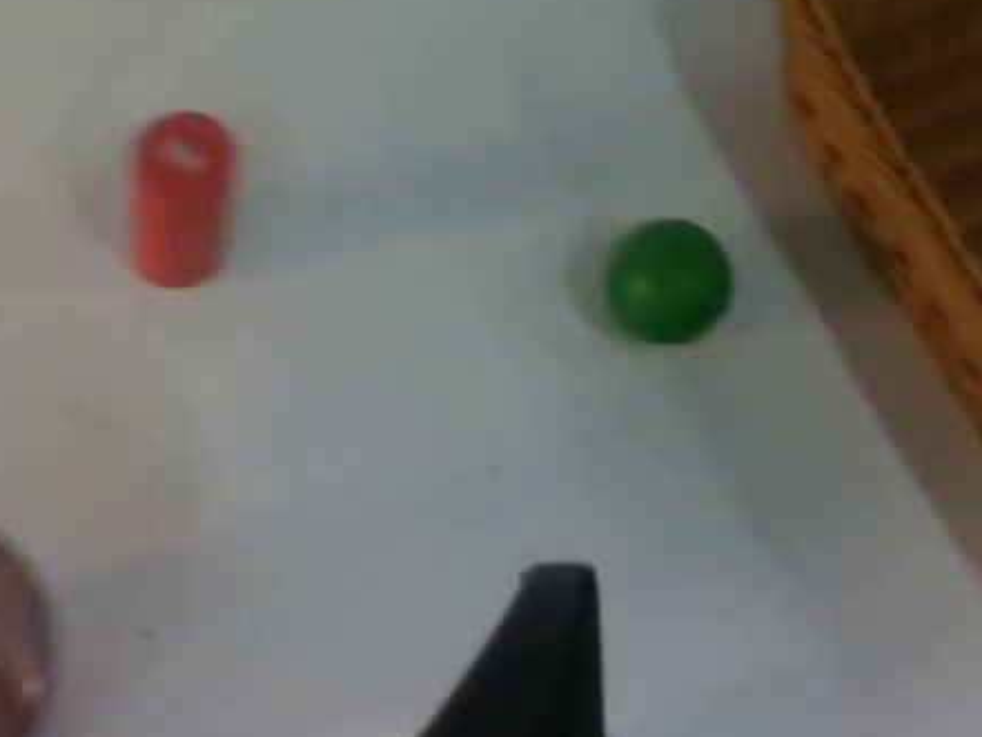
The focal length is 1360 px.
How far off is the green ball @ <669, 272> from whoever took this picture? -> The green ball @ <669, 272> has a depth from the camera of 44.6 cm.
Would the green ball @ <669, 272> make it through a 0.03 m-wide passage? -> No.
